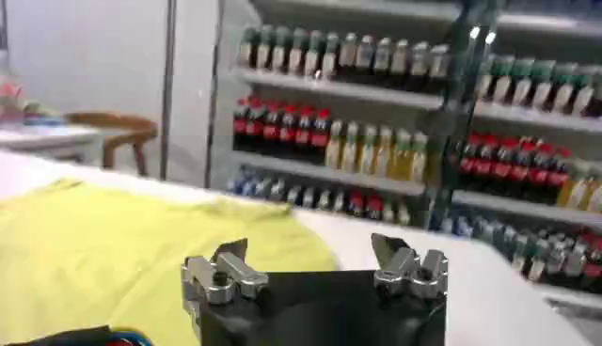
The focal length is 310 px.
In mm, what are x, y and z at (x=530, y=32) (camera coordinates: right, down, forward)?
(875, -566, 1191)

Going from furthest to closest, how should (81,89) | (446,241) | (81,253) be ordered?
(81,89), (446,241), (81,253)

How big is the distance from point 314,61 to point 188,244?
1.045 meters

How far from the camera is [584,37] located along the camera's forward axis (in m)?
1.157

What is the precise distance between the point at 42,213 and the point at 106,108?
6.497 feet

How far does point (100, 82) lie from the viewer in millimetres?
2080

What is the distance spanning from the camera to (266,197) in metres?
1.436

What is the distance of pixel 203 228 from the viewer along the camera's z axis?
1.637 ft

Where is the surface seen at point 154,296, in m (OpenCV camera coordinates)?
(-0.158, 0.124, 0.326)

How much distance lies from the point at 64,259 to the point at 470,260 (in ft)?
1.907

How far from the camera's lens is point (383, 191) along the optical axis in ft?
4.826

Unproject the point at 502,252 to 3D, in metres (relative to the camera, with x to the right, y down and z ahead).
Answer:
(0.847, 0.314, 1.320)

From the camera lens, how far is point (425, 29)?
1371mm

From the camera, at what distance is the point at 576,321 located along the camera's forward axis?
1.212 m

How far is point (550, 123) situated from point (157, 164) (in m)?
2.161

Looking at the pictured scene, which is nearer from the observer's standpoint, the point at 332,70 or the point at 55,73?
the point at 332,70

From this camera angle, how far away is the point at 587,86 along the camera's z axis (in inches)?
45.48

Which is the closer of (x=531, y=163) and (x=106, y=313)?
(x=106, y=313)

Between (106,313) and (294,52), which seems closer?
(106,313)

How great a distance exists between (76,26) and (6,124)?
1500mm

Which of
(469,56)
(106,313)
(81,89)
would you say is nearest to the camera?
(106,313)

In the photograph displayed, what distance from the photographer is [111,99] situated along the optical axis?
2.090 metres

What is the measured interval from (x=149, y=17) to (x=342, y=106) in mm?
1364
